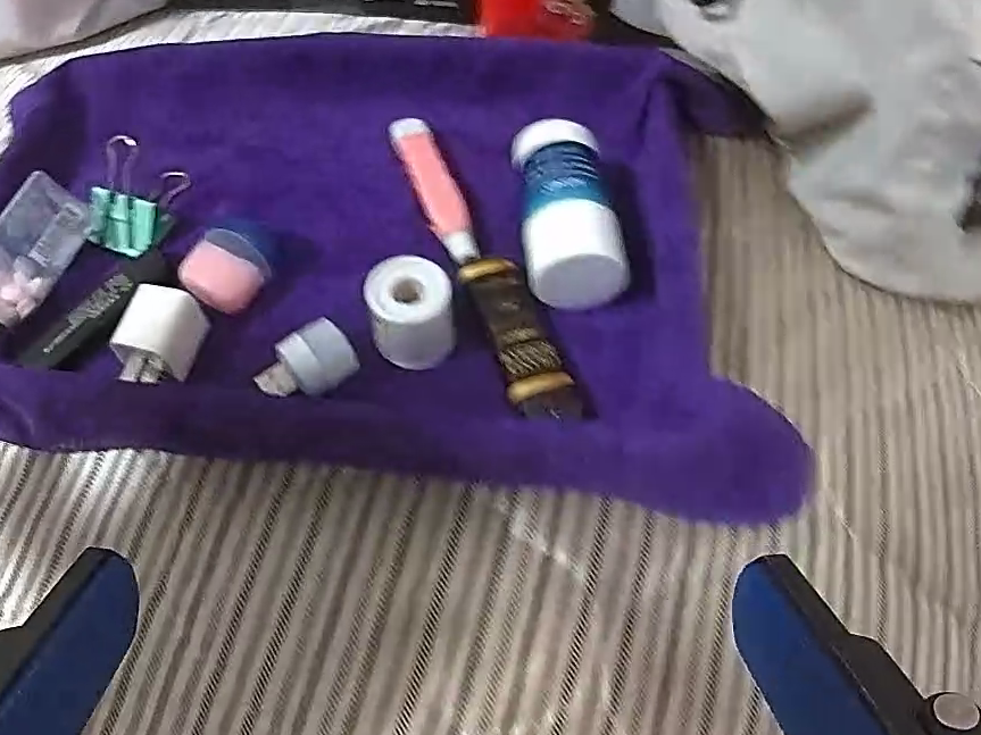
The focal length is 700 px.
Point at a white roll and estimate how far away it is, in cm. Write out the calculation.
Pixel: (413, 293)
Edges: (406, 255), (412, 369)
Size in the image = sqrt((412 - 406)^2 + (369 - 255)^2) = 114 px
Actual size ≈ 4.1 cm
Distance from the camera = focal length * actual size / size in the image = 700 * 4.1 / 114 = 25.2 cm
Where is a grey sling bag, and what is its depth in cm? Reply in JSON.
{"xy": [945, 60], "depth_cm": 18.1}
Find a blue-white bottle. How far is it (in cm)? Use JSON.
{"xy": [570, 214], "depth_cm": 25.2}
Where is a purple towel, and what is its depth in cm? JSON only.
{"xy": [310, 94], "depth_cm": 33.9}
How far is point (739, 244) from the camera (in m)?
0.293
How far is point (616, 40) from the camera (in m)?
0.348
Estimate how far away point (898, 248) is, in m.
0.244
